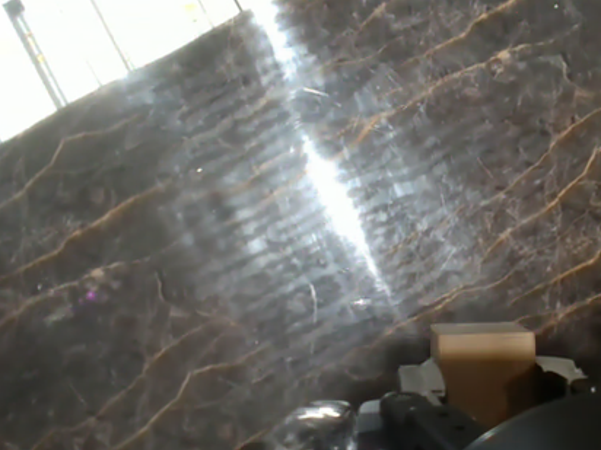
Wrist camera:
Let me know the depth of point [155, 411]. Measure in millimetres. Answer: 371 millimetres.
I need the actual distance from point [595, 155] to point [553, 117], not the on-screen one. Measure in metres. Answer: 0.032 metres.
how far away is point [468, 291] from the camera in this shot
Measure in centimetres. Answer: 35.9 centimetres.
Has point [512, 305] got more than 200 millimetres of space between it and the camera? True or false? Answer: True.
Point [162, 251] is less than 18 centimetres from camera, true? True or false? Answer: False.
